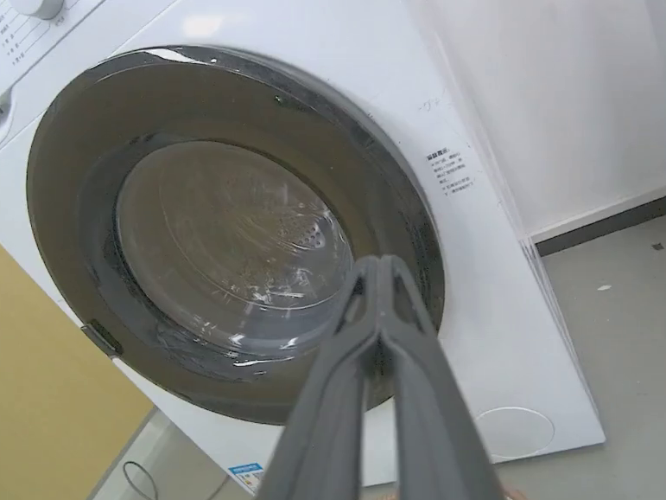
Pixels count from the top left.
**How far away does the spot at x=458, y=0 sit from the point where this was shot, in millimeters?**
About 739mm from the camera.

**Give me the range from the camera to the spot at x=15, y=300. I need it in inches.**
Its depth is about 43.3in.

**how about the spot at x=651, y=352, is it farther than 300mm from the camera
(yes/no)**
yes

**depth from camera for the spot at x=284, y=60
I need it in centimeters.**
About 38.5cm.

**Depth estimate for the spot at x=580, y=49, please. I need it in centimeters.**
Approximately 72.7cm.

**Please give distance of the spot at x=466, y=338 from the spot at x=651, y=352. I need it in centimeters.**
Somewhere around 37.7cm.

